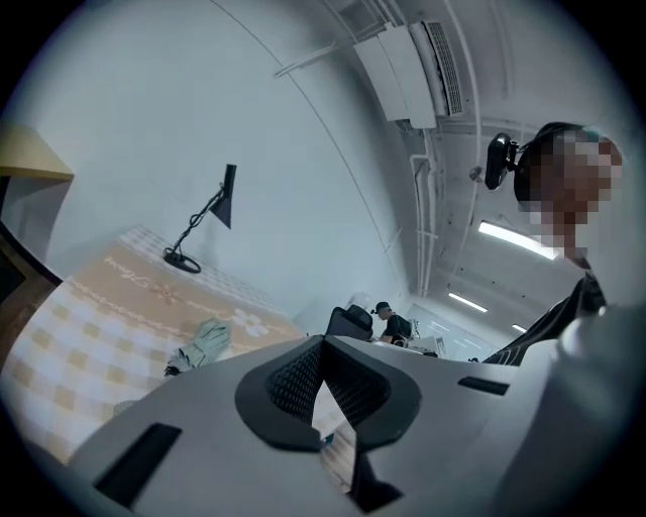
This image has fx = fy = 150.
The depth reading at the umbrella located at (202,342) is 0.28 m.
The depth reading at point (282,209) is 1.00 m.
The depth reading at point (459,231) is 2.21 m.
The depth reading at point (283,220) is 1.03 m.
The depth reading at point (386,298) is 2.83 m.
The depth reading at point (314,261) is 1.35 m.
